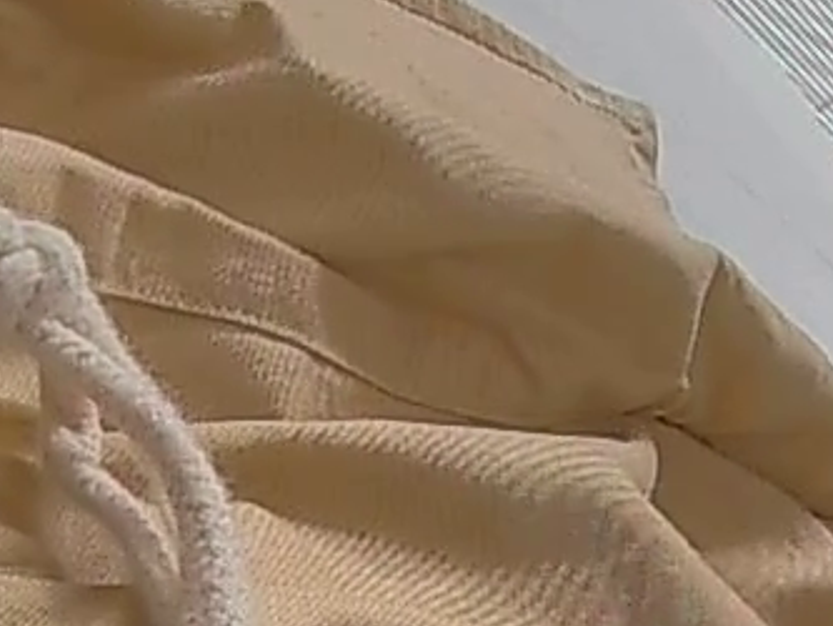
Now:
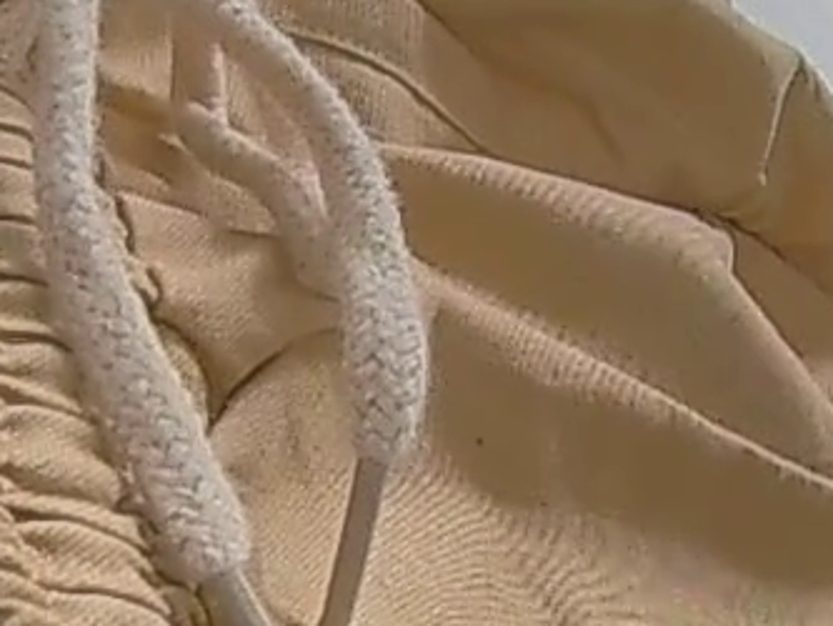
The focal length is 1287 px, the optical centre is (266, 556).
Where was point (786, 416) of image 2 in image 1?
out of view
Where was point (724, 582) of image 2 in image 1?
out of view
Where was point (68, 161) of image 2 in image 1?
out of view
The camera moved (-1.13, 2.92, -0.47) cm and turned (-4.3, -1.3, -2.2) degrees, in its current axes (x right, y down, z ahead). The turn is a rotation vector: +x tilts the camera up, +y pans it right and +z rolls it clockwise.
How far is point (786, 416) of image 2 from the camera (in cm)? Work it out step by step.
In image 1: out of view, so can't triangulate
Estimated depth: about 24.5 cm
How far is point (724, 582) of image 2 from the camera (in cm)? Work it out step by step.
In image 1: out of view, so can't triangulate
Estimated depth: about 22.4 cm
